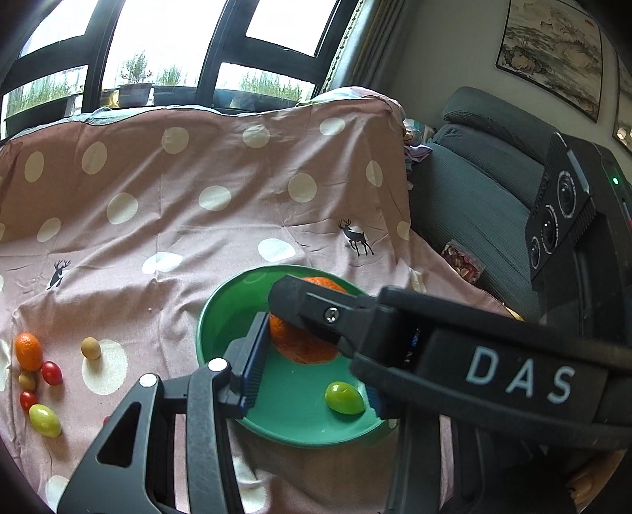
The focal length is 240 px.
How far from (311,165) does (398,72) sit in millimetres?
1071

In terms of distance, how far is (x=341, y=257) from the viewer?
474 mm

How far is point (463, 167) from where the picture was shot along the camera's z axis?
0.677m

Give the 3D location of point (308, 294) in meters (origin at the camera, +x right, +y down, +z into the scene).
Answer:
(-0.003, 0.013, 0.085)

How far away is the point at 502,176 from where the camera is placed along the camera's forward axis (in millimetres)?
623

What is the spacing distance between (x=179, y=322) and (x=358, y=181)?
48.4 centimetres

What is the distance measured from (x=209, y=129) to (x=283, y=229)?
30.9 cm

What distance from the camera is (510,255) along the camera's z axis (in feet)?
1.681

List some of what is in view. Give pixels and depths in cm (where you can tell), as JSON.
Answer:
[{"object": "framed landscape painting", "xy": [553, 51]}, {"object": "dark planter box", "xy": [136, 93]}, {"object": "tall black-framed window", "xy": [166, 51]}, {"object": "dark grey ribbed fabric sofa", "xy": [474, 174], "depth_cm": 65.4}, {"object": "greyish patterned curtain", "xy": [367, 44]}]

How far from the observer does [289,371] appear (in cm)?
25.6

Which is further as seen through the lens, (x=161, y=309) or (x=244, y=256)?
(x=244, y=256)

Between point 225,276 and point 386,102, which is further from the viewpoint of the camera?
point 386,102

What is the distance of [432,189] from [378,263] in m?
0.352

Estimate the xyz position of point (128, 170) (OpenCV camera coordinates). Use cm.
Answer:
(-38.9, -18.4, 36.4)

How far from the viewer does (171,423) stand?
62mm

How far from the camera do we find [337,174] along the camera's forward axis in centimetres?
55.0

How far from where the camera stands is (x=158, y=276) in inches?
10.41

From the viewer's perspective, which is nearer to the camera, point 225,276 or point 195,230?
point 225,276
